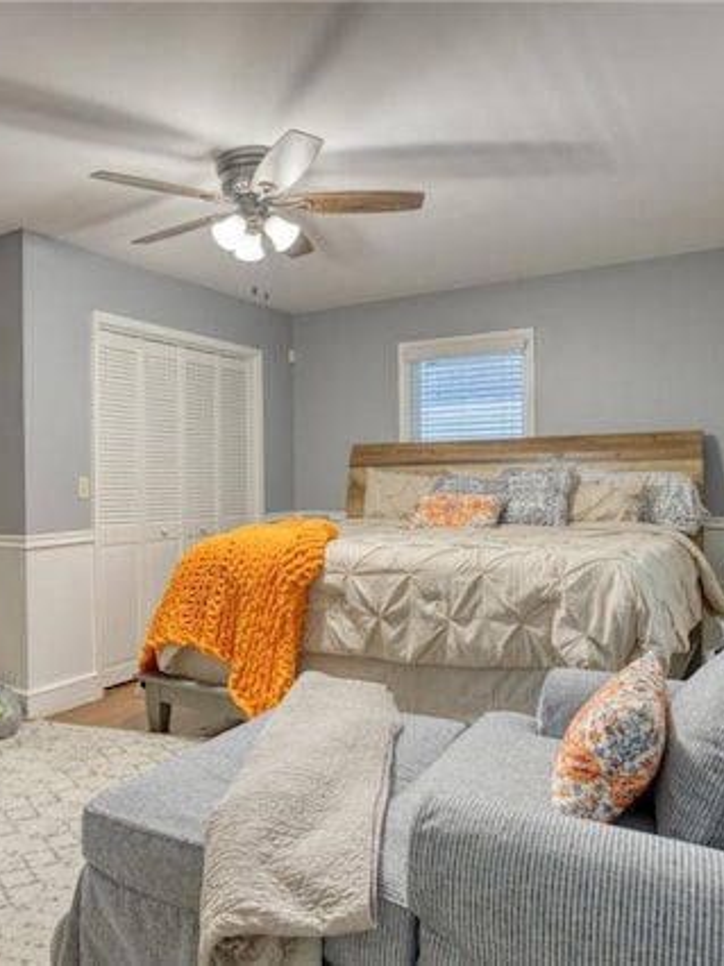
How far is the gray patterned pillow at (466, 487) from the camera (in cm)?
445.7
